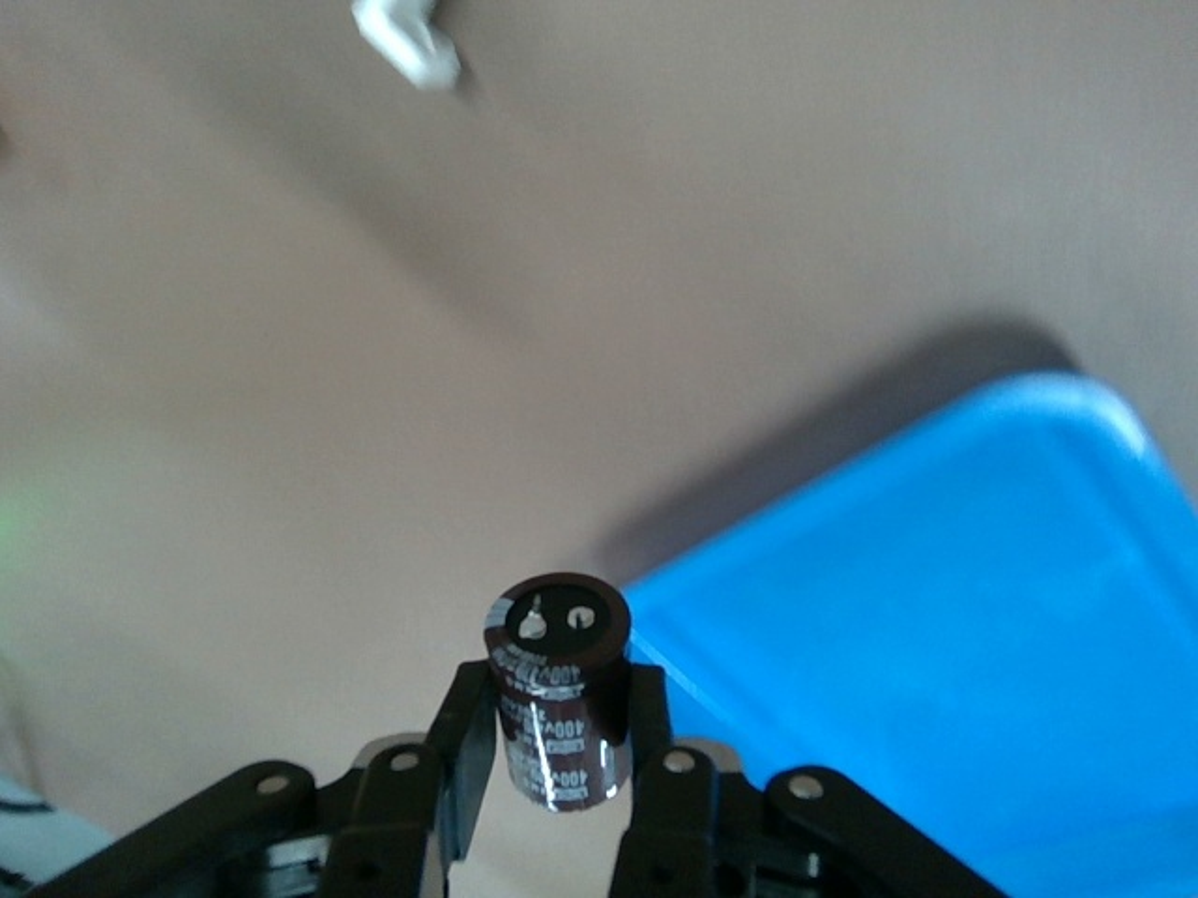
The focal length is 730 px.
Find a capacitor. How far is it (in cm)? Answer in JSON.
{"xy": [556, 689], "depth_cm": 13.5}
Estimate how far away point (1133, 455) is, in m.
0.250
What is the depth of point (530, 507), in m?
0.350
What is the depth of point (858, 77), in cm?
22.6
